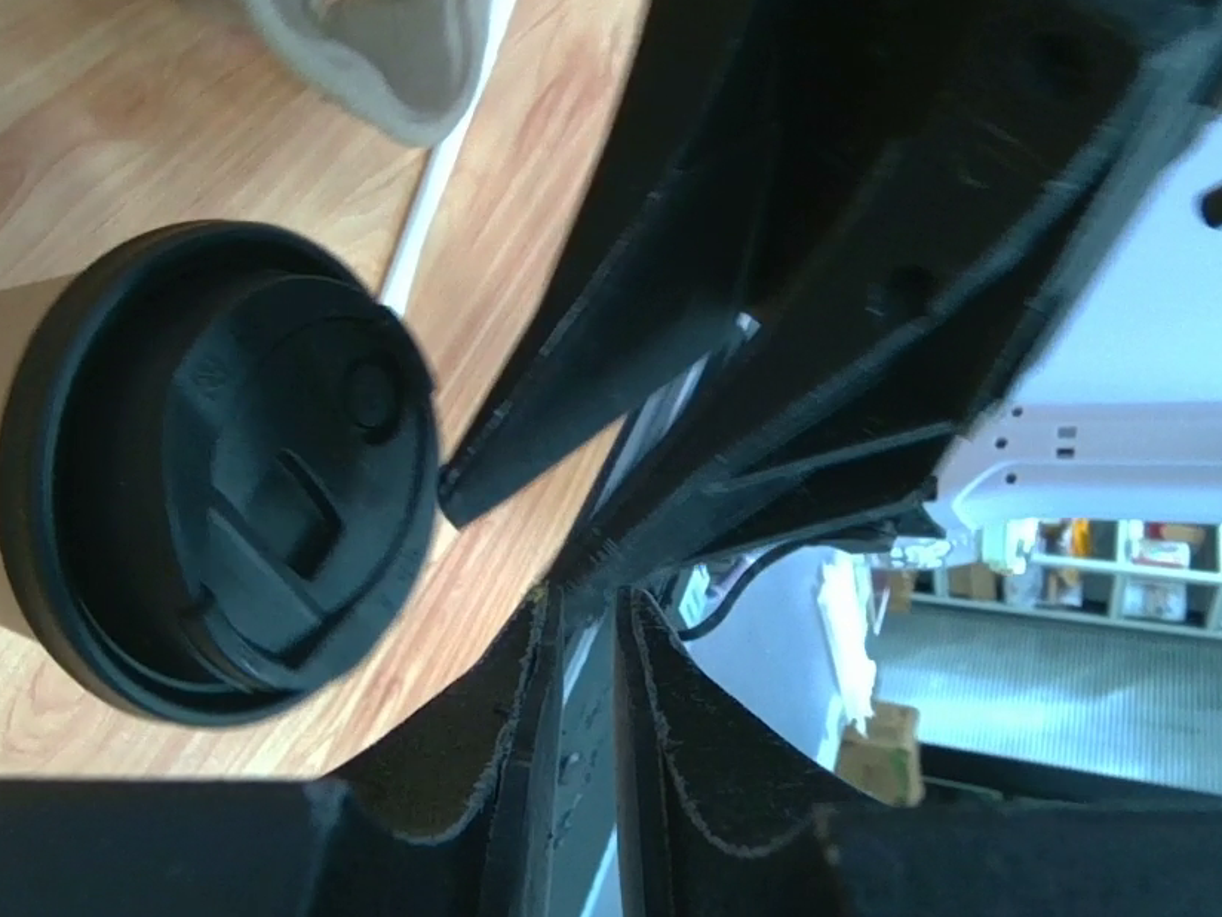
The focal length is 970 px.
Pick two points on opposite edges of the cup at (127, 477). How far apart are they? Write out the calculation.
Real size ~ 7.7 cm
Opposite edges: (32, 637), (276, 227)
Size in pixels = sqrt((276 - 32)**2 + (637 - 227)**2) = 477 px
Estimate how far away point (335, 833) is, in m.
0.03
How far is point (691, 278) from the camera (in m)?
0.17
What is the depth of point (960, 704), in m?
4.35
